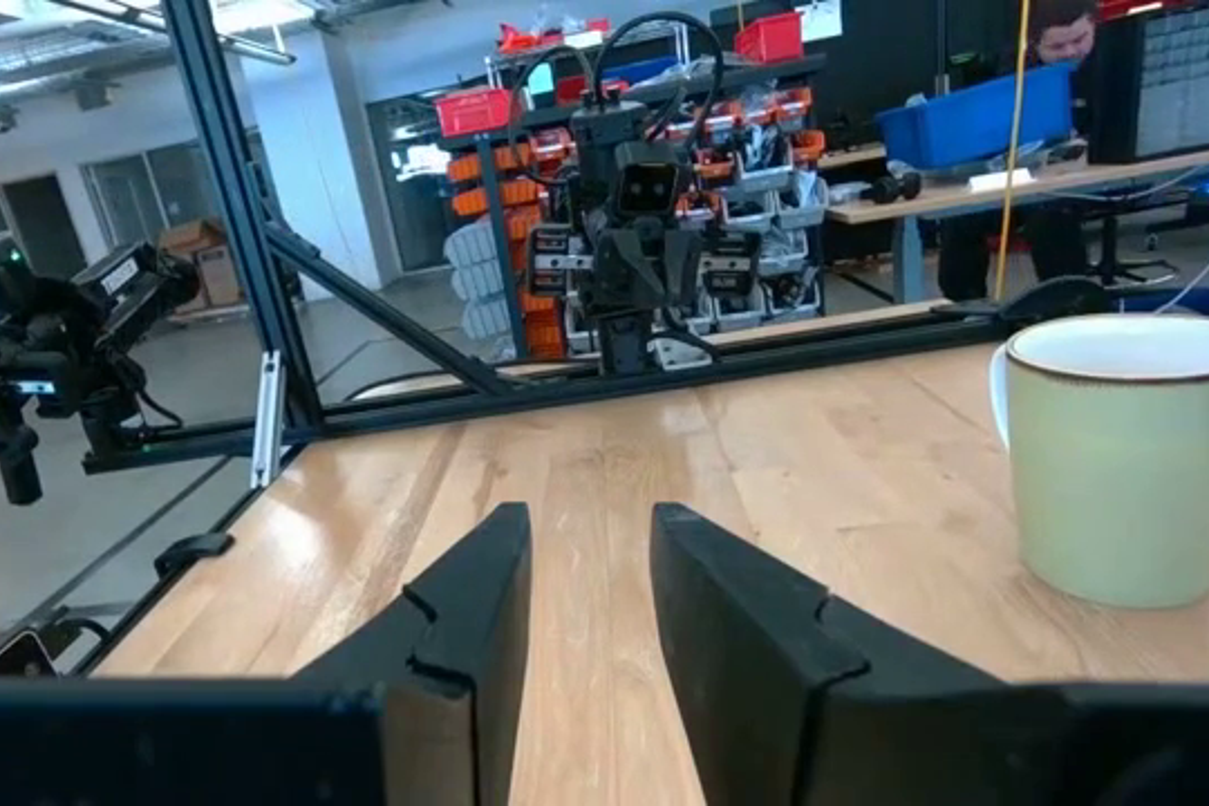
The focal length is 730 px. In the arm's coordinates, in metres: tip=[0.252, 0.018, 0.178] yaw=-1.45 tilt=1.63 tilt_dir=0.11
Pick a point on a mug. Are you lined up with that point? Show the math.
Mug: at (1107, 381)
Going straight down, the gripper lands: below the picture
Error right in the picture ≈ 0.226 m
Error up in the picture ≈ 0.189 m
Picture right, in the arm's axes = (cos(yaw), sin(yaw)) = (cos(-1.45), sin(-1.45)) = (0.121, -0.993)
Picture up, in the arm's axes = (-sin(yaw), cos(yaw)) = (0.993, 0.121)
Move = error right × picture right + error up × picture up = 0.226 × (0.121, -0.993) + 0.189 × (0.993, 0.121) = (0.215, -0.202) m
New position = tip + move = (0.252, 0.018) + (0.215, -0.202) = (0.467, -0.184) m
Length of the move = √(0.215² + (-0.202)²) = 0.295 m
Lined up (within 0.02 m)? 0.295 ≥ 0.02, so no
